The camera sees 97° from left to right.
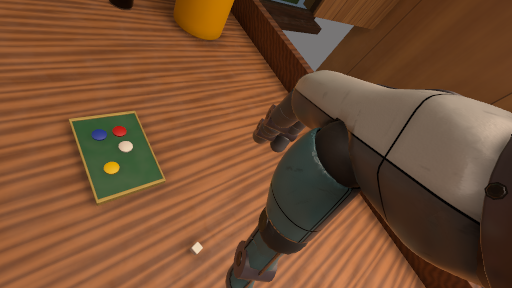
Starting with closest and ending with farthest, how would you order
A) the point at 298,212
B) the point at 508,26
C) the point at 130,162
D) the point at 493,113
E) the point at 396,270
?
the point at 493,113, the point at 298,212, the point at 130,162, the point at 396,270, the point at 508,26

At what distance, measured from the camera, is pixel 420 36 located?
196.1cm

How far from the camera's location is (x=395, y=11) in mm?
2051

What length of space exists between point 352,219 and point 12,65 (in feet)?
3.031

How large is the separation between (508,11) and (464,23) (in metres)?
0.227

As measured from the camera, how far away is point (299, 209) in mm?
104

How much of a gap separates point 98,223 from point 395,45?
2.562 metres

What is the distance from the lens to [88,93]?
1.692 ft

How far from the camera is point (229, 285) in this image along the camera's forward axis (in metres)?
0.159

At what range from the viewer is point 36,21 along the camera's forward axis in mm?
552

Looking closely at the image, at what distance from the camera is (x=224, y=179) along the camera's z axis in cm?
56.1

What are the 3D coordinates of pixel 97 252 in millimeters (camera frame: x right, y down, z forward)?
(-264, 181, 377)

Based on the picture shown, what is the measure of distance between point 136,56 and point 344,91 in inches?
27.33

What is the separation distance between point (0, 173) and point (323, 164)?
530 mm

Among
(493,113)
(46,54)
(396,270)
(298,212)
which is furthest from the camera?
(396,270)

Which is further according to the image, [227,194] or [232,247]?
[227,194]

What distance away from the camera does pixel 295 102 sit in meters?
0.142

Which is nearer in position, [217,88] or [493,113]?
[493,113]

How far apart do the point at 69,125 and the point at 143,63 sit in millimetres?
267

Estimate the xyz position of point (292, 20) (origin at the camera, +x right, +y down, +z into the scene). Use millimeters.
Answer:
(238, -807, 1475)

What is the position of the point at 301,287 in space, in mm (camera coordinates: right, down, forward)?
(102, 322, 506)

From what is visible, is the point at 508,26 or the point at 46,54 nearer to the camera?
the point at 46,54

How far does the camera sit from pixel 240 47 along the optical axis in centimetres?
91.7
